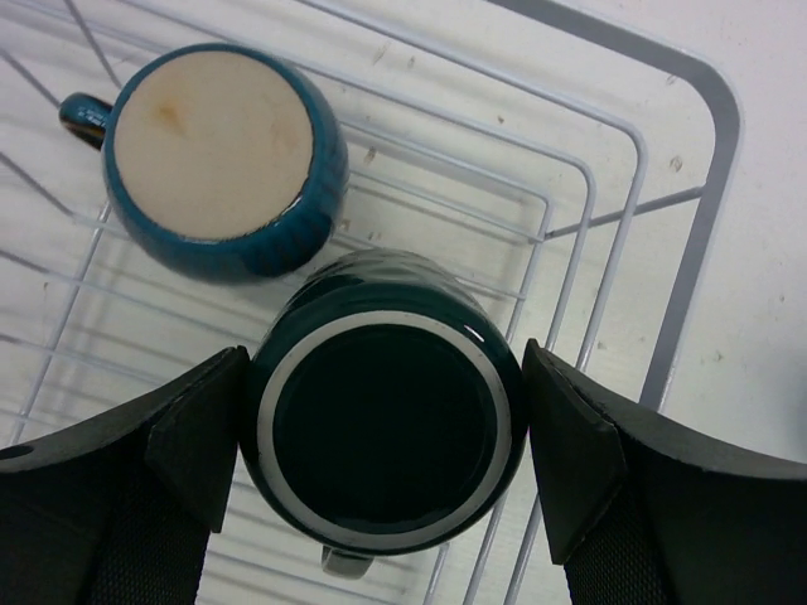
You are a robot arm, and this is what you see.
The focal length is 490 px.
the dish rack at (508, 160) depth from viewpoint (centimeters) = 25
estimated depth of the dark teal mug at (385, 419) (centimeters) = 13
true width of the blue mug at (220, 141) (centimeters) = 7
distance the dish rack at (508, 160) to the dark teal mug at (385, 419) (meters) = 0.17
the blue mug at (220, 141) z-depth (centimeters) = 15
